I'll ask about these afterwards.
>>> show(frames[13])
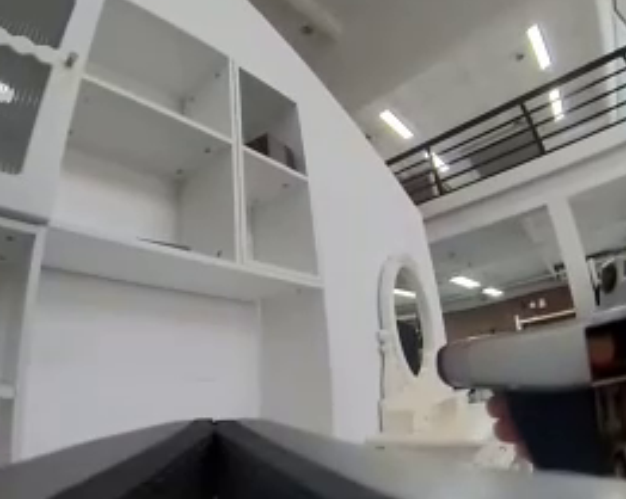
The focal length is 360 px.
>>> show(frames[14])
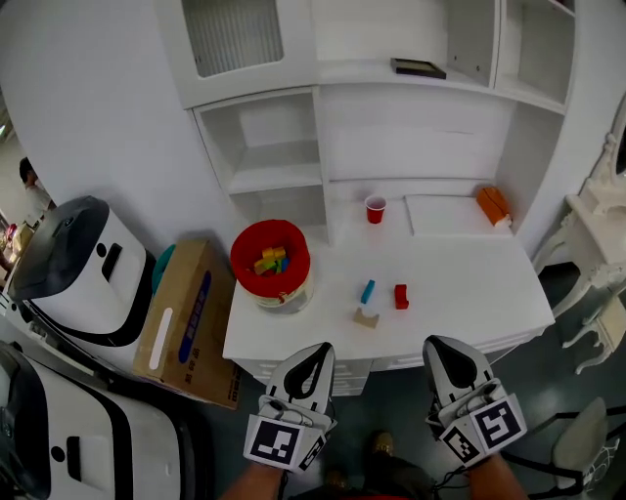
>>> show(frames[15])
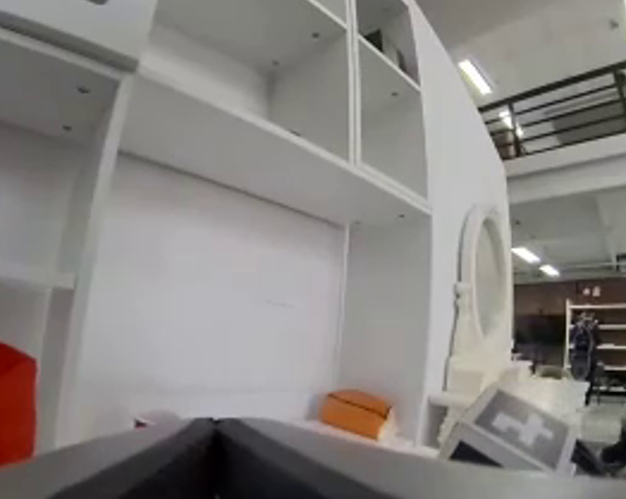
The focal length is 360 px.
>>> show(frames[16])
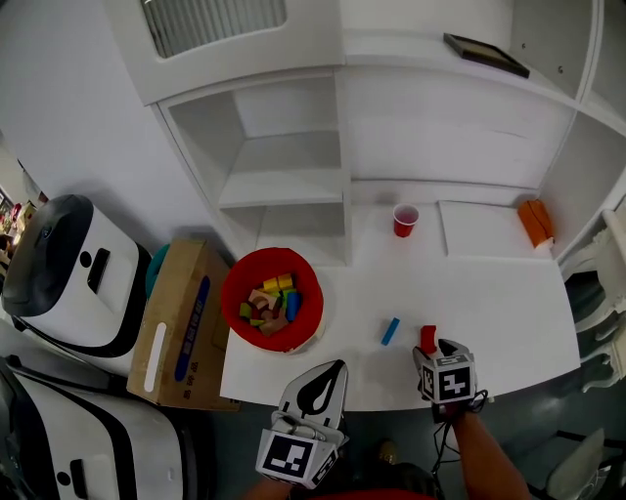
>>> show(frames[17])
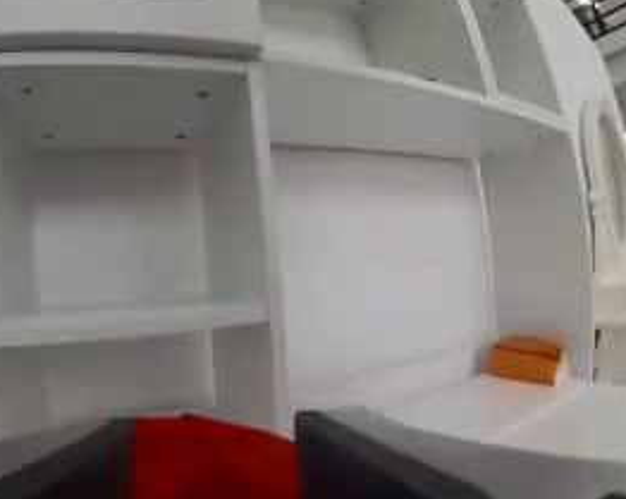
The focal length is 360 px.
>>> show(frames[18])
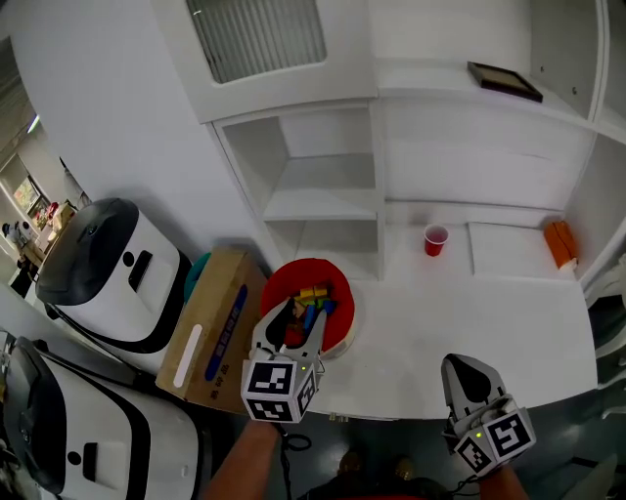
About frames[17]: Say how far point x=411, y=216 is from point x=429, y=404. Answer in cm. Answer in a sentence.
Taking depth into account, point x=411, y=216 and point x=429, y=404 are 36.2 cm apart.
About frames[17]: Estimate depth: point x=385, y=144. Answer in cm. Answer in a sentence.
Point x=385, y=144 lies at roughly 67.5 cm from the camera.
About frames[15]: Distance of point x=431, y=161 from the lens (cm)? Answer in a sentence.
From the lens, point x=431, y=161 is about 87.1 cm away.
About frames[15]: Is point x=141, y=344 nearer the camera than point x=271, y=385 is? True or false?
true
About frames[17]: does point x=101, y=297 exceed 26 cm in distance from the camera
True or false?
true
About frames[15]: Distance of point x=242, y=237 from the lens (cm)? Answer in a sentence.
The distance from the camera to point x=242, y=237 is 73.7 cm.
